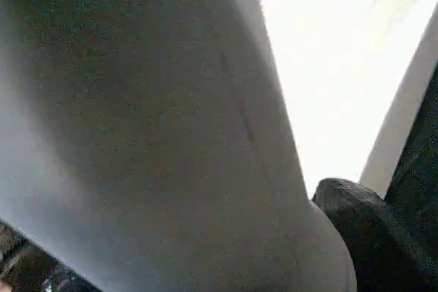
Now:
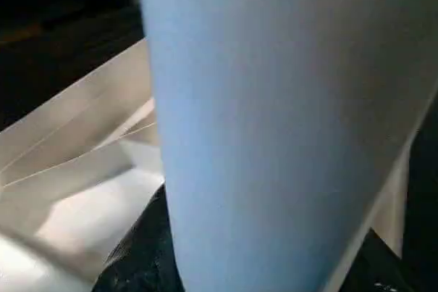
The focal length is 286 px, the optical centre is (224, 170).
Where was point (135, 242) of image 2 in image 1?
on the gripper
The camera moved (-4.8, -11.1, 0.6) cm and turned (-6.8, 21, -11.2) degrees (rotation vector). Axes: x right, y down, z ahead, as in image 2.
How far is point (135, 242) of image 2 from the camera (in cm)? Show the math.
Match in image 1: it moves with the camera, so can't triangulate
Depth ≈ 6.9 cm
